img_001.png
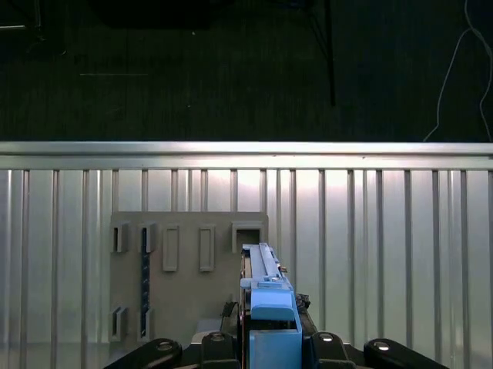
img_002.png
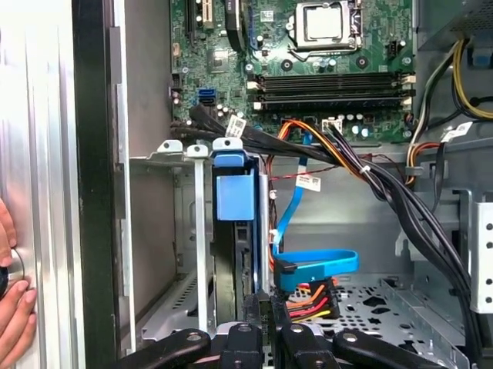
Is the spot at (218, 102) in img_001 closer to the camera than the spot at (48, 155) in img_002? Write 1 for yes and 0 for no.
0
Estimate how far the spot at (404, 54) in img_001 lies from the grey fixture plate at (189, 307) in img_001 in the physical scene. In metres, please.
1.35 metres
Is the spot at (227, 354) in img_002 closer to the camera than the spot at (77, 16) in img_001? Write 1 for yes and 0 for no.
1
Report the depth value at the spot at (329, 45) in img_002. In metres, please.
0.30 metres
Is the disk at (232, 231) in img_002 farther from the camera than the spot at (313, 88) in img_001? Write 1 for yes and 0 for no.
0
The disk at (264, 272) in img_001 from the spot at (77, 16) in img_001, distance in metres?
1.44 metres
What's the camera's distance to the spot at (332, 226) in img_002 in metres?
0.33 metres
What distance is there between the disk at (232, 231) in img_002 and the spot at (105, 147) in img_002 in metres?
0.08 metres
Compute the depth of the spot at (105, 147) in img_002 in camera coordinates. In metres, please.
0.16 metres
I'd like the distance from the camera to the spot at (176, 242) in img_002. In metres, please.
0.33 metres
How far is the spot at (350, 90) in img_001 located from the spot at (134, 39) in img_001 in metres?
0.90 metres
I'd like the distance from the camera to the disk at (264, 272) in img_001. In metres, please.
0.18 metres
